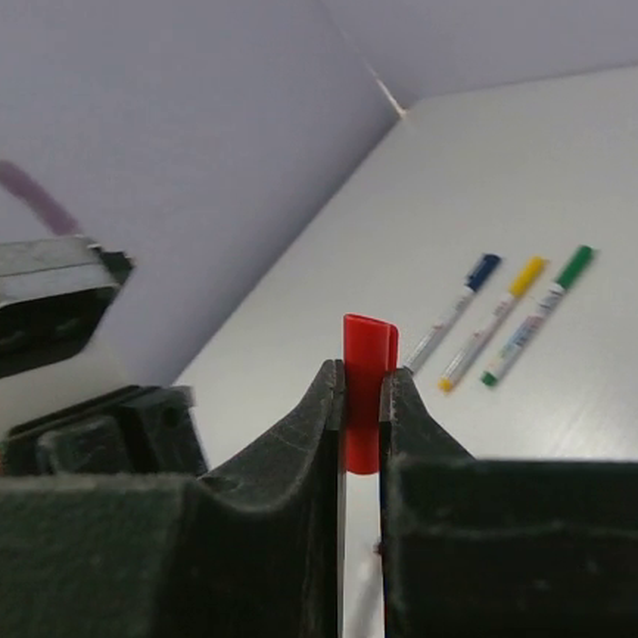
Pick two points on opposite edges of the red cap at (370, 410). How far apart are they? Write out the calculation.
Physical size: about 3.8 cm
Edges: (370, 319), (370, 473)
Apparent size = 473 - 319 = 154 px
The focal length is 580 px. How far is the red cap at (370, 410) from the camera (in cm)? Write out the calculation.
Depth = focal length * physical size / apparent size = 580 * 3.8 / 154 = 14.3 cm
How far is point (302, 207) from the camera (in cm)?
87.8
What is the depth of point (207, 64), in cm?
75.5
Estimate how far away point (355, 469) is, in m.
0.144
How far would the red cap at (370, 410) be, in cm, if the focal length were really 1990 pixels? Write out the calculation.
Depth = focal length * physical size / apparent size = 1990 * 3.8 / 154 = 49.1 cm
